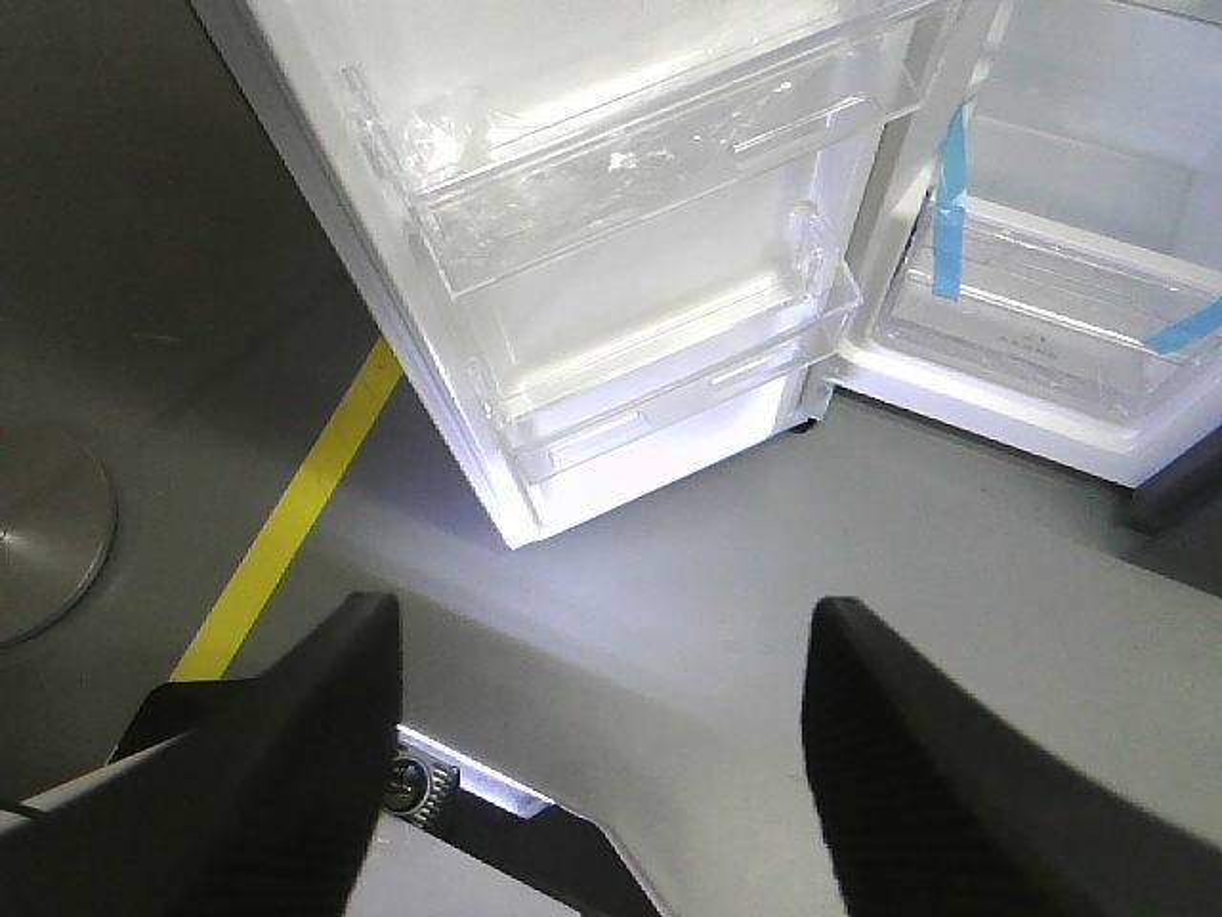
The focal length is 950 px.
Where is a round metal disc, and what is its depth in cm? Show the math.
Location: (41, 535)
Endpoints: (59, 426), (59, 621)
Apparent span = 621 - 426 = 195 px
Physical span: about 24.8 cm
Distance from the camera = focal length * physical span / apparent span = 950 * 24.8 / 195 = 120.8 cm
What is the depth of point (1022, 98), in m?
1.146
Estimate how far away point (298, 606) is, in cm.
112.5
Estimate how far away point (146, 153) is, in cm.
142.3
